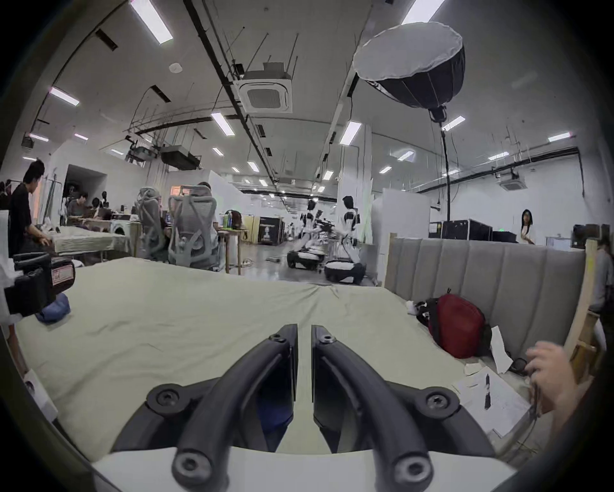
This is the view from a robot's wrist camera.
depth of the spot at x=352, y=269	2.96 metres
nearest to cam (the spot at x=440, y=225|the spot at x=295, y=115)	The spot at x=440, y=225
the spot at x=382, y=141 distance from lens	5.95 metres
